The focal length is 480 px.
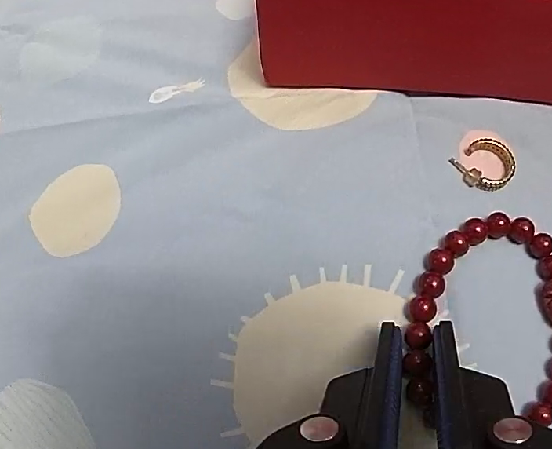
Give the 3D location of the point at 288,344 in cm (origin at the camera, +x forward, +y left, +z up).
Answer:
(12.7, -0.3, -3.2)

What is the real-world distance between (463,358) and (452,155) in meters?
0.065

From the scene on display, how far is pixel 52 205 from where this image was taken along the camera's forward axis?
15.2 cm

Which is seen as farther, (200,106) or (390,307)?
(200,106)

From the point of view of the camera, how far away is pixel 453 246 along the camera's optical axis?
0.428ft

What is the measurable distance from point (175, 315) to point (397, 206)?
0.072 m

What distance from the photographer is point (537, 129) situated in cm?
14.8

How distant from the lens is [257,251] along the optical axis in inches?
5.47

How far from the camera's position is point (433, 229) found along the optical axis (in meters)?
0.136

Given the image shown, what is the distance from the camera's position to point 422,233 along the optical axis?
136 mm

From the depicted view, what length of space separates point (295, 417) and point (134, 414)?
45 mm

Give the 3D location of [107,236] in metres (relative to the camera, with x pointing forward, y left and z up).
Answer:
(0.145, 0.053, -0.004)

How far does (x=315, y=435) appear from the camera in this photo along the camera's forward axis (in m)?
0.079

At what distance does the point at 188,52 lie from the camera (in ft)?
0.575

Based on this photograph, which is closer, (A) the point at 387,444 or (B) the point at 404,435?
(A) the point at 387,444

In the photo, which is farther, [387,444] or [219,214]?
[219,214]

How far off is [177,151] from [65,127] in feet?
0.162

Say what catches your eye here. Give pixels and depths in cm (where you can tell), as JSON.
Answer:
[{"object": "dark red round-bead bracelet", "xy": [498, 305]}, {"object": "red cardboard box", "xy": [494, 45], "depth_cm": 13.1}, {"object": "spotted blue tablecloth", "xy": [23, 108], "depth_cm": 17.2}]
